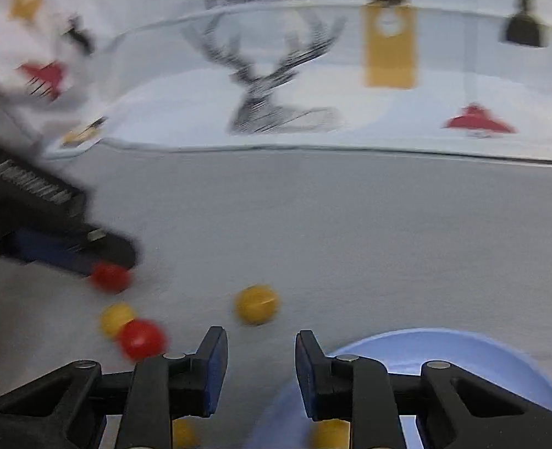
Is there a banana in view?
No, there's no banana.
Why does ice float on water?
Ice floats because it is less dense than liquid water.
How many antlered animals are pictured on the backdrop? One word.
One
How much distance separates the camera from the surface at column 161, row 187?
39.3 centimeters
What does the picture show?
A black gripper is above a grey surface with small red and yellow round items and a light blue dish, in front of a white backdrop with a deer design.
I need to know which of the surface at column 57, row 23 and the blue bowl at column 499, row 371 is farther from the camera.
The surface at column 57, row 23
